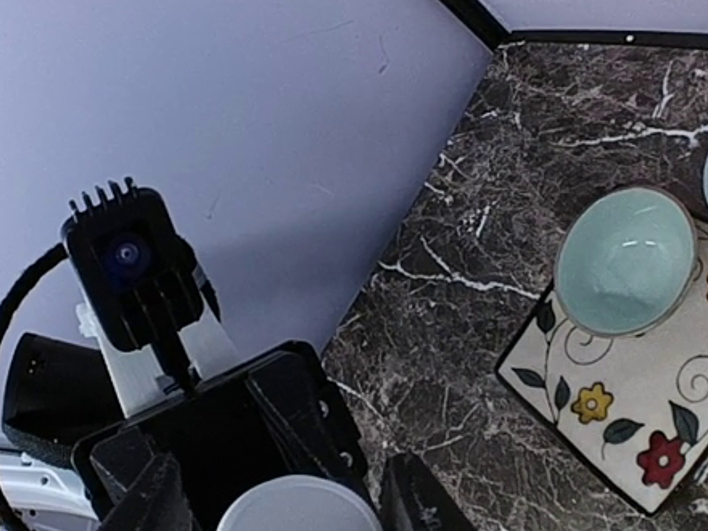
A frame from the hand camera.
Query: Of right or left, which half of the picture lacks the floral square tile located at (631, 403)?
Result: left
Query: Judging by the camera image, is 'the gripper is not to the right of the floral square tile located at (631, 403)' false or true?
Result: true
